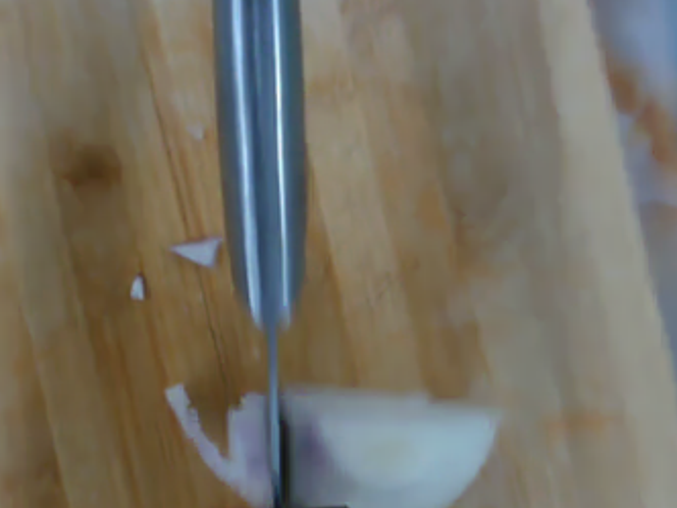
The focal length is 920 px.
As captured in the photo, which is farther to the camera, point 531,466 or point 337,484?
point 531,466

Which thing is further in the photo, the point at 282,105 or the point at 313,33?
the point at 313,33

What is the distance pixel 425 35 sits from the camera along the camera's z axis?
0.299 meters

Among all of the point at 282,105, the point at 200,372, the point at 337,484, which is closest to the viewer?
the point at 282,105

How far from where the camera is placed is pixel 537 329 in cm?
30.1

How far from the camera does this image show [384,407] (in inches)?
11.38

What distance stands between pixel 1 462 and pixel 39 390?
0.087 feet

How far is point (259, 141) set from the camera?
0.158 m

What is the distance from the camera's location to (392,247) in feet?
0.979

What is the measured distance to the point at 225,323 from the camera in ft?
0.968

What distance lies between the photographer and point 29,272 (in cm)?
29.2

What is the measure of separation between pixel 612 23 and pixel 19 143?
0.660ft

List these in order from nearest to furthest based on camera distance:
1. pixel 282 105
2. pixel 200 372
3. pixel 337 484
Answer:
pixel 282 105
pixel 337 484
pixel 200 372

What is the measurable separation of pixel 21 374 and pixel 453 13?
0.594 feet

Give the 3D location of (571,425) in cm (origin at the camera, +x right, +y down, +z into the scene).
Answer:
(7.5, 5.5, 30.2)

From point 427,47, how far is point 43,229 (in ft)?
0.447

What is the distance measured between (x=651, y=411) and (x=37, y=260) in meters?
0.204

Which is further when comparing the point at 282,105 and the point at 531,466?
the point at 531,466

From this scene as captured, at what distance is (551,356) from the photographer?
0.988 ft

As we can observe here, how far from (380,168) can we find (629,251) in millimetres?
84

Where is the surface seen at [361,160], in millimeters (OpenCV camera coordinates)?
(7, -30, 298)

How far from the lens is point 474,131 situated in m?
0.300

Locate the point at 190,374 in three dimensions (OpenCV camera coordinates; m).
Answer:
(-0.048, 0.039, 0.295)
